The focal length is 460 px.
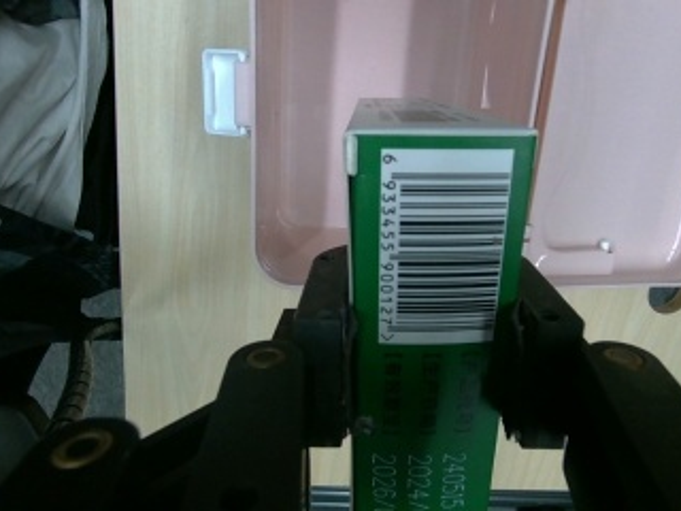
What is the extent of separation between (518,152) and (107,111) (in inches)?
16.64

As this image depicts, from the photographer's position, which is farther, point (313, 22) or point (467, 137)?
point (313, 22)

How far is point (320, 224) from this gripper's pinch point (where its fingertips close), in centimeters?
28.8

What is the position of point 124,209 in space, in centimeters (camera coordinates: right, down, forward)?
(-17.5, -3.7, 39.1)

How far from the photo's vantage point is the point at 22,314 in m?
0.479

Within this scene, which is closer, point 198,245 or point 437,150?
point 437,150

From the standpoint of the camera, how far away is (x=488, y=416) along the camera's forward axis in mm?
88

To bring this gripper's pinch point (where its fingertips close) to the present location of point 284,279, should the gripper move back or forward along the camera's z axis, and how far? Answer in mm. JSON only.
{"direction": "forward", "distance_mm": 170}

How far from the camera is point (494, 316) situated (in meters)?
0.081

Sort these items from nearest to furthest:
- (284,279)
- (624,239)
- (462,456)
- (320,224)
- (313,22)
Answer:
(462,456) < (284,279) < (624,239) < (313,22) < (320,224)

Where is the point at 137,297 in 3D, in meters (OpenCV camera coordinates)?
(-0.175, 0.036, 0.414)

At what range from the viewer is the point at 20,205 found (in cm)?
44.3

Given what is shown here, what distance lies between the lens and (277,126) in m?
0.369

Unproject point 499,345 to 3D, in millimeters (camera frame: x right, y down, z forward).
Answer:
(29, 17, 83)

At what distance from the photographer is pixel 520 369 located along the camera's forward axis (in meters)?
0.076

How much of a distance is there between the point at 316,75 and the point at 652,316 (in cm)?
39.6

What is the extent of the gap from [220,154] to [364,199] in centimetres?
32.8

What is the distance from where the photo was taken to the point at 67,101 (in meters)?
0.400

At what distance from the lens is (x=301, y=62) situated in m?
0.357

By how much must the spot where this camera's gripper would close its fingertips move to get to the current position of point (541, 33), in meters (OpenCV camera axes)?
(0.093, -0.129, 0.133)

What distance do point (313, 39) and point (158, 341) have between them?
0.291 metres

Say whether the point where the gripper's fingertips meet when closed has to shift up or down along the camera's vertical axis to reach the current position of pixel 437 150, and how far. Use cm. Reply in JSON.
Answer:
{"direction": "up", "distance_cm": 2.3}

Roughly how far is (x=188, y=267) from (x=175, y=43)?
17.7 cm

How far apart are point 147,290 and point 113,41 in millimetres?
207

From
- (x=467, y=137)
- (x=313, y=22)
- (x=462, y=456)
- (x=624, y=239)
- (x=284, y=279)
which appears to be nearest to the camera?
(x=467, y=137)

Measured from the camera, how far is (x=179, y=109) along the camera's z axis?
0.367 m

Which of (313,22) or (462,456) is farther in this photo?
(313,22)
